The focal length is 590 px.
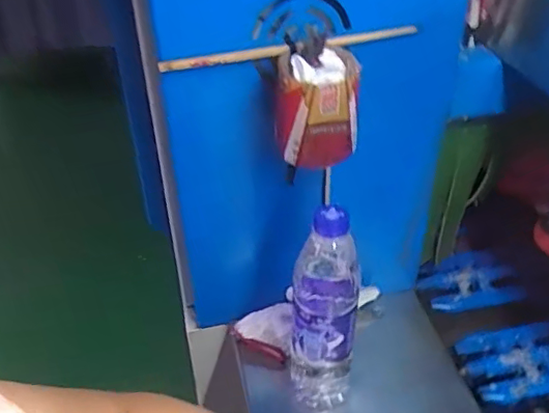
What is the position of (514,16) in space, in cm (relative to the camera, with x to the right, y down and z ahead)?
(23.1, -18.3, 56.6)

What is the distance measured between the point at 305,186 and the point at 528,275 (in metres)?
0.364

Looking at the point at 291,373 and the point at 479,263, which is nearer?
the point at 291,373

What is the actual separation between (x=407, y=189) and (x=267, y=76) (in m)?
0.263

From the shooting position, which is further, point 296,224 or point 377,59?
point 296,224

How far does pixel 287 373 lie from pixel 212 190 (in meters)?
0.224

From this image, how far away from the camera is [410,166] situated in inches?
27.18

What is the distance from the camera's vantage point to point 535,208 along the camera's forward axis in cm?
80.4

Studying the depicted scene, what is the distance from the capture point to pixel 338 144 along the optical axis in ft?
1.657

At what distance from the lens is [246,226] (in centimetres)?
69.8

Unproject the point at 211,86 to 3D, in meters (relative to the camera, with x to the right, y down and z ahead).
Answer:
(-0.057, -0.109, 0.536)

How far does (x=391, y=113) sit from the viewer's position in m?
0.644

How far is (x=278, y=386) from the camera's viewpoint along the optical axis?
0.673 metres

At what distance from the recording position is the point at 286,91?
47.4cm

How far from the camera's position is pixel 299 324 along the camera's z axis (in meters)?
0.560

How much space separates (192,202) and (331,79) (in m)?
0.269

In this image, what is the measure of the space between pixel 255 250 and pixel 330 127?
26.8 cm

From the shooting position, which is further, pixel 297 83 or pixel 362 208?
pixel 362 208

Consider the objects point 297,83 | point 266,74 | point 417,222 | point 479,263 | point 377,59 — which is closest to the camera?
point 297,83

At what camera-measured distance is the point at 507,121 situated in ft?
2.141

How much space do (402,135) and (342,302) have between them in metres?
0.221

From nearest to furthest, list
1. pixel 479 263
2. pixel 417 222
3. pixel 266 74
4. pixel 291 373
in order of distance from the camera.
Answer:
1. pixel 266 74
2. pixel 291 373
3. pixel 417 222
4. pixel 479 263

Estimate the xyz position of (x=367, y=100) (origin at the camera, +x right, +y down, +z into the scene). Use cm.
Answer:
(10.1, -11.5, 63.7)
